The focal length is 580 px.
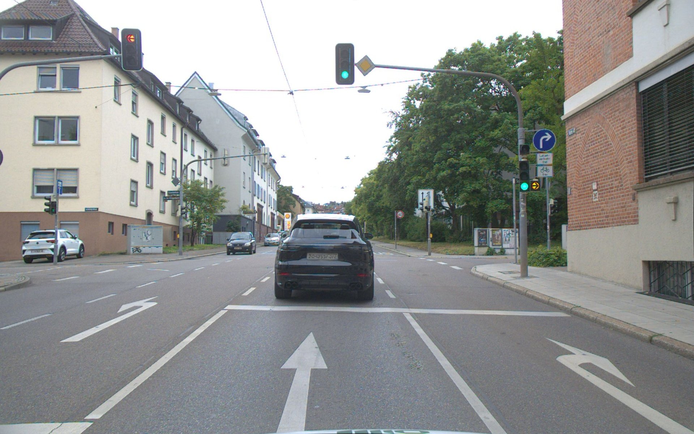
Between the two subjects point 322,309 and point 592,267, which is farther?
point 592,267

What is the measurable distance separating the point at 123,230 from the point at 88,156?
548 cm

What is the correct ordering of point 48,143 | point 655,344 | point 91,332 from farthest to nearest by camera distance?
1. point 48,143
2. point 91,332
3. point 655,344

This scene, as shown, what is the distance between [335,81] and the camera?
15.8 meters

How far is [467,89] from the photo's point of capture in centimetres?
4262

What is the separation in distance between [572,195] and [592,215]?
1.35 m

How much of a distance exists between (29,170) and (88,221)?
436 centimetres

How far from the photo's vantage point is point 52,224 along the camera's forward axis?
33254 millimetres

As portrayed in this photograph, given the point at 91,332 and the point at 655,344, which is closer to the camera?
the point at 655,344

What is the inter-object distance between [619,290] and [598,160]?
12.2 ft

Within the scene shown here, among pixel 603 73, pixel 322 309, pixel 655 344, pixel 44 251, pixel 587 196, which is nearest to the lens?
pixel 655 344

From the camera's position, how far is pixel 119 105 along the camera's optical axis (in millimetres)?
36291

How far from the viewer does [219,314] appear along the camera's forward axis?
31.2 feet

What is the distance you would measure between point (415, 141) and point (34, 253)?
26.3 metres

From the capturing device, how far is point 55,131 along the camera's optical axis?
120 feet

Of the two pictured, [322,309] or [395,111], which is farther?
[395,111]

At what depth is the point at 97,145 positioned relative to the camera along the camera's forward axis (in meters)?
33.6

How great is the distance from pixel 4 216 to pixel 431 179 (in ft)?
84.9

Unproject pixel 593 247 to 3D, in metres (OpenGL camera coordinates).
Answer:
(6.17, -0.84, -14.96)

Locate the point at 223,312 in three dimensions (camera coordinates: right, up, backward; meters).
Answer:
(-2.16, -1.58, -9.76)

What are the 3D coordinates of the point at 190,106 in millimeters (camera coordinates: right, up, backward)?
(-18098, 11349, -65103)

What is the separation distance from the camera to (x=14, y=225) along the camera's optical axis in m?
33.2

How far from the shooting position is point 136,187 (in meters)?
39.3
